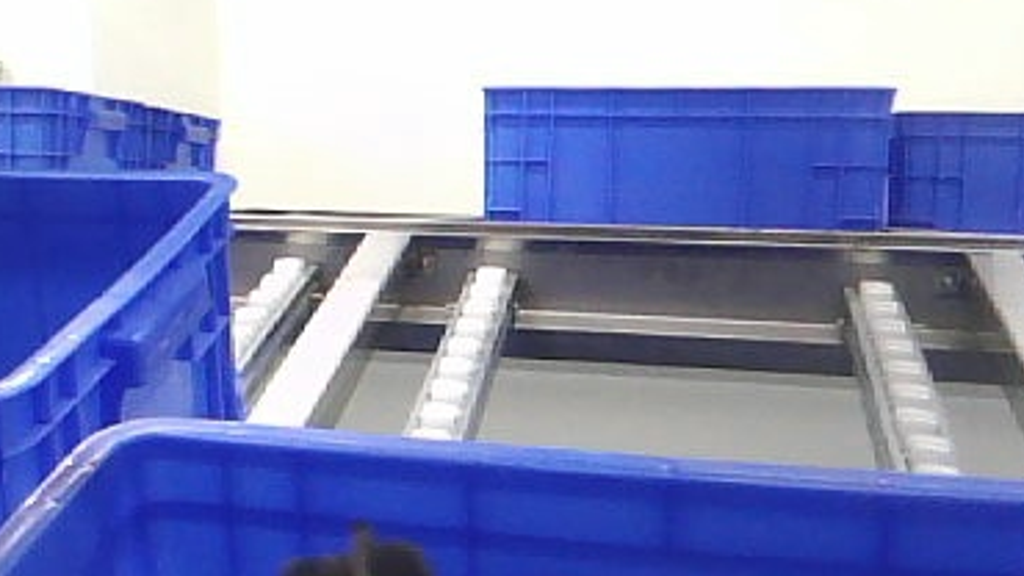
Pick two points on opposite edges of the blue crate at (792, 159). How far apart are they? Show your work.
Actual size: about 41.3 cm
Edge pixels: (488, 159), (887, 159)
Size in pixels = 887 - 488 = 399 px
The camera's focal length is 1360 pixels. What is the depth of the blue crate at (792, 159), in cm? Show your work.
Depth = focal length * actual size / size in pixels = 1360 * 41.3 / 399 = 140.8 cm
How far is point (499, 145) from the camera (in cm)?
152.0
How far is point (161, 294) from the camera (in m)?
0.711
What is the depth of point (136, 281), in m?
0.683
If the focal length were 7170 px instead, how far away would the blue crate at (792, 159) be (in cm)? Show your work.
Depth = focal length * actual size / size in pixels = 7170 * 41.3 / 399 = 742.2 cm
